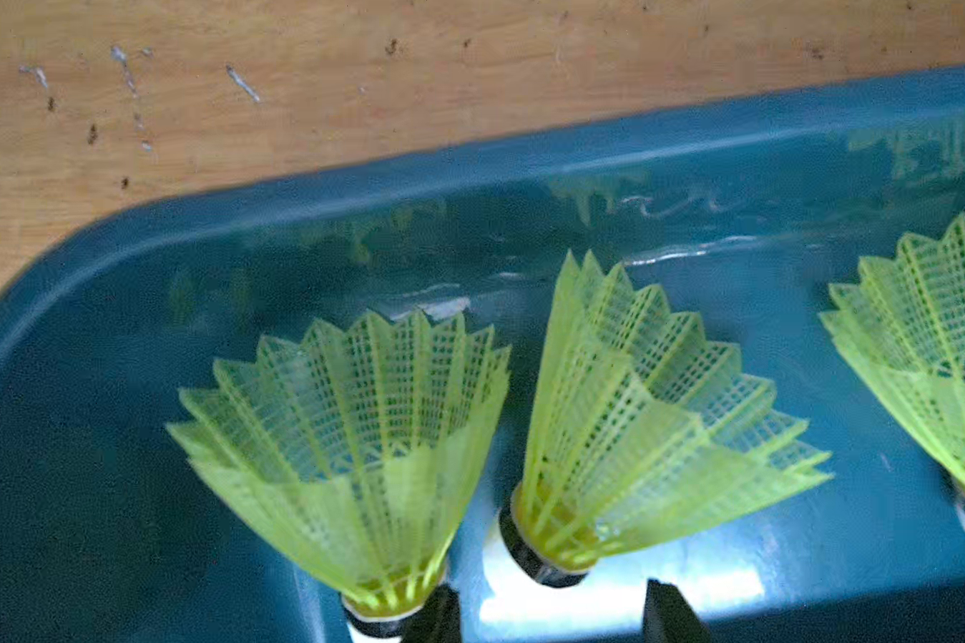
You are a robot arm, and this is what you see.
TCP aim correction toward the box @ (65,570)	Left: 0.078 meters, up: 0.020 meters
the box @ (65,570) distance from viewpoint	0.079 meters
